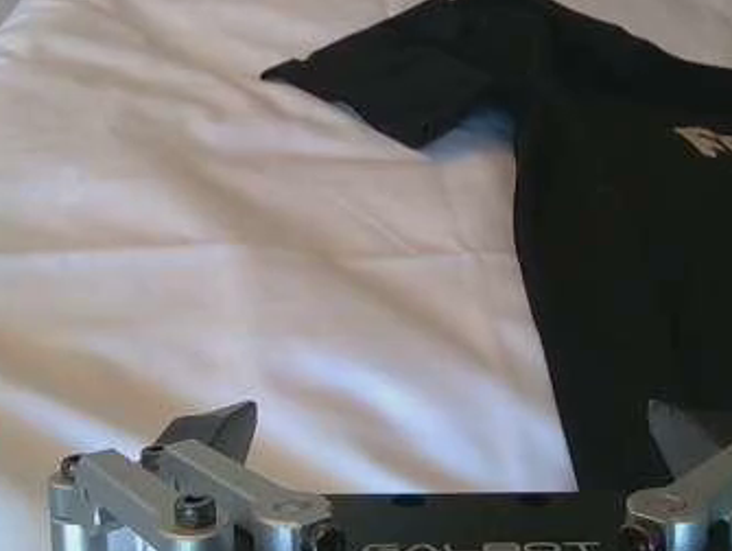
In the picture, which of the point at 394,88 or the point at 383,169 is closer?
the point at 383,169

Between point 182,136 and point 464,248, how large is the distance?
173 mm

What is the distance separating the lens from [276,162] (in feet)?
1.522

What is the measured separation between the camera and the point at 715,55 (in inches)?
29.68

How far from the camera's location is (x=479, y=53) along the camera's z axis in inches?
23.90

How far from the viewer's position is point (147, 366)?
0.331 metres

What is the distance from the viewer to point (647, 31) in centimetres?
78.0

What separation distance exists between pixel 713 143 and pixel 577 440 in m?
0.336

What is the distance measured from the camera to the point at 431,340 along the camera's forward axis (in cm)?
35.8

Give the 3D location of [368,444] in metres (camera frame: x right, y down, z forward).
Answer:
(0.001, 0.060, 0.312)

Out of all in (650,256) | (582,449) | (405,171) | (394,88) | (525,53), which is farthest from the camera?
(525,53)

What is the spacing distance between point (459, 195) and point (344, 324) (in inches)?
4.93

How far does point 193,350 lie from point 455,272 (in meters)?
0.126

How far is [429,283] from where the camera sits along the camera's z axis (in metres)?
0.388

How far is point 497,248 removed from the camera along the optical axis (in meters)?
0.416

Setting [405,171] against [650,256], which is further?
[405,171]

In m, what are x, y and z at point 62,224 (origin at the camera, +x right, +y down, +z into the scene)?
(-0.137, -0.024, 0.396)

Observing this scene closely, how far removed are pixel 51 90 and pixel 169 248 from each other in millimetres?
177

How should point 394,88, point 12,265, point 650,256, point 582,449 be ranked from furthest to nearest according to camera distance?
point 394,88 → point 650,256 → point 12,265 → point 582,449

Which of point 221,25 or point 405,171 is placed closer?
point 405,171

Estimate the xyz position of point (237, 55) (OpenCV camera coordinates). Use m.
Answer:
(-0.089, -0.153, 0.597)

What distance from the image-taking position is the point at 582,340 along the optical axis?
35.6cm
